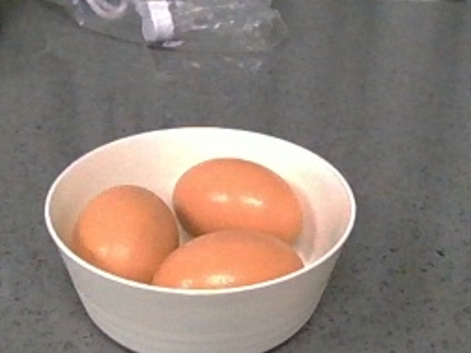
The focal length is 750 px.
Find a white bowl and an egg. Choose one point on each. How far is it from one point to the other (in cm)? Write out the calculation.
White bowl: pixel (165, 324), depth ≈ 25.3 cm
Egg: pixel (225, 258), depth ≈ 26.1 cm
Gap across the image ≈ 3.0 cm
Depth gap = 26.1 − 25.3 = 0.8 cm
Total distance = √(gap across the image² + depth gap²) = √(3.0² + 0.8²) = 3.1 cm
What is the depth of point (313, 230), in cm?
31.0
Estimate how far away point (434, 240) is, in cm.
34.7
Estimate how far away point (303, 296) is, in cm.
26.3
